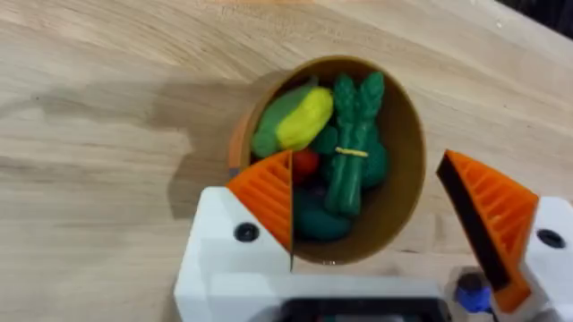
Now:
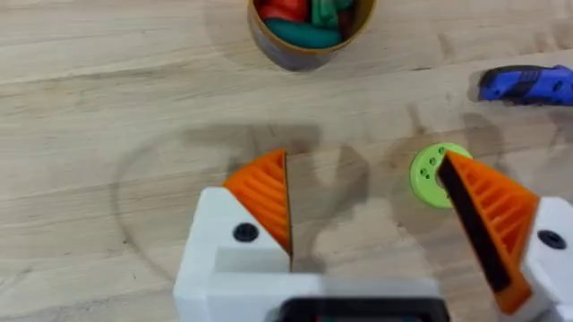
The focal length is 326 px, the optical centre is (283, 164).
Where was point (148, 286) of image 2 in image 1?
out of view
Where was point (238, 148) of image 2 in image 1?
out of view
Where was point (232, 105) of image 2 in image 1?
[157, 259]
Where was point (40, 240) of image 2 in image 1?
out of view
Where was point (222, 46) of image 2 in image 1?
[174, 155]
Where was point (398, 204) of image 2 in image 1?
out of view
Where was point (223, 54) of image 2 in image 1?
[171, 169]
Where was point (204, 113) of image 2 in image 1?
[102, 264]
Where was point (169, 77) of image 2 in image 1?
[58, 186]
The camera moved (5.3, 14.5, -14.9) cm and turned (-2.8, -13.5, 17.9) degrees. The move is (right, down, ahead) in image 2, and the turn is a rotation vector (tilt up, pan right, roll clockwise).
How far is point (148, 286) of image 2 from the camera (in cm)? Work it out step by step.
Same point in image 1: out of view, so can't triangulate
Depth ≈ 36.7 cm
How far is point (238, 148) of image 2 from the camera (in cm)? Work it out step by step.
Same point in image 1: out of view, so can't triangulate
Depth ≈ 39.5 cm
